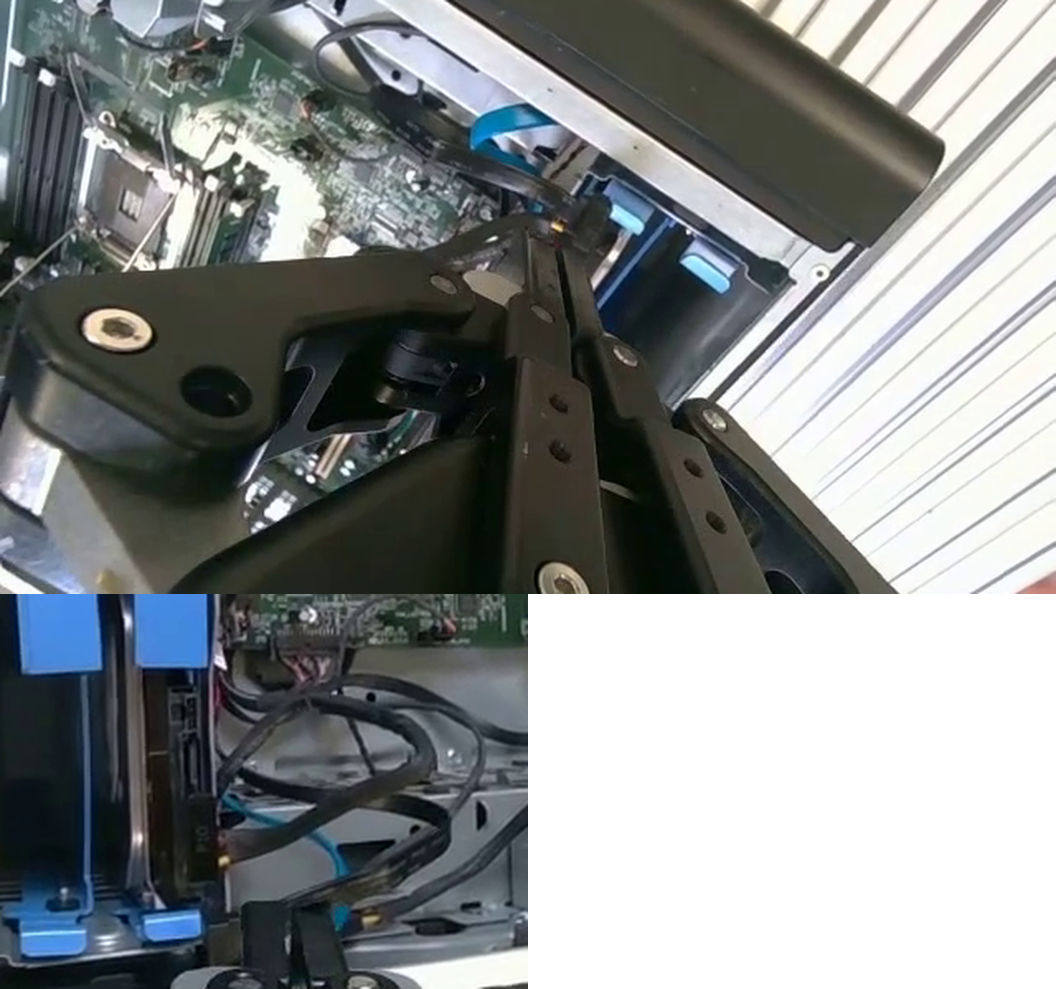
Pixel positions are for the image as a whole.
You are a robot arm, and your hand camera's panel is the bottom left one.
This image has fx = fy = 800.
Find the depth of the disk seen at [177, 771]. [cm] 22 centimetres
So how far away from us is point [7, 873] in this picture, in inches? 11 inches
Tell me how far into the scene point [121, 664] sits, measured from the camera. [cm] 21 centimetres
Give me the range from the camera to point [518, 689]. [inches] 16 inches
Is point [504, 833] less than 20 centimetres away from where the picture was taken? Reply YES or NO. NO
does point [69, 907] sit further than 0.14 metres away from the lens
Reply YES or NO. YES
